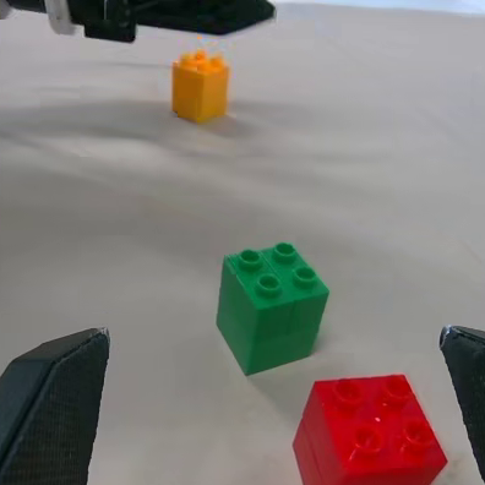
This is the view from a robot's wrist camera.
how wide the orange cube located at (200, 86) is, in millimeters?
40 millimeters
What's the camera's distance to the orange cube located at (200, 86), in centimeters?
33 centimeters
